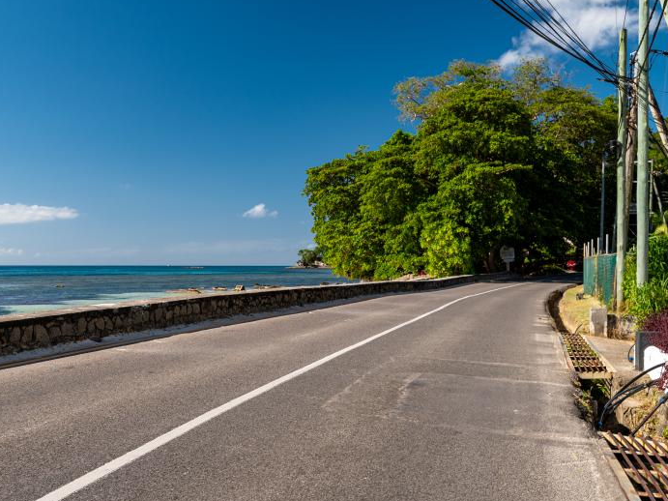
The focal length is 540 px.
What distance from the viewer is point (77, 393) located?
5943 mm

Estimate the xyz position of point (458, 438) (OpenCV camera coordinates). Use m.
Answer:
(1.11, 1.69, 4.93)

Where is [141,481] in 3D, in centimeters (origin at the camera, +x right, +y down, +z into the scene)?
(-134, 160, 363)

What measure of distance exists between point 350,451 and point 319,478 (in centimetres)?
64

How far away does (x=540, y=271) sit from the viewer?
190 feet

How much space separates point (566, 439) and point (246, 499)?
3.15 meters

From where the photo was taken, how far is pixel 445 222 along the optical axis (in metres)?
41.1

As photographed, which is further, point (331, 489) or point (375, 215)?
point (375, 215)

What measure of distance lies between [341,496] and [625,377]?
631 cm

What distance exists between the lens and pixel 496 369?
8311mm

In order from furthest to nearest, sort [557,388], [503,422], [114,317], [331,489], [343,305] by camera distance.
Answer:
1. [343,305]
2. [114,317]
3. [557,388]
4. [503,422]
5. [331,489]

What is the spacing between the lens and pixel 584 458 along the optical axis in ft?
15.1

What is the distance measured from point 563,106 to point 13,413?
56725 mm

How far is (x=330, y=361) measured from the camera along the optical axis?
8.38m

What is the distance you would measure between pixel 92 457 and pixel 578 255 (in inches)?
2559

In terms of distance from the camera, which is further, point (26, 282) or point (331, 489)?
point (26, 282)

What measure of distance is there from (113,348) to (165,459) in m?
5.69

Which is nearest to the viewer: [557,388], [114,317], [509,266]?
[557,388]

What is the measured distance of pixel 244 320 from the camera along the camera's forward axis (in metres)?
14.0

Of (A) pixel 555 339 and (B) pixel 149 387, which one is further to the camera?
(A) pixel 555 339

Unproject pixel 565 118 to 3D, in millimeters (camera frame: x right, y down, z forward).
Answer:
(22267, -12816, 54274)

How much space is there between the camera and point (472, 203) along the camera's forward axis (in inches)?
1585

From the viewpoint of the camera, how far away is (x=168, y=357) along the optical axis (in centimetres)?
836
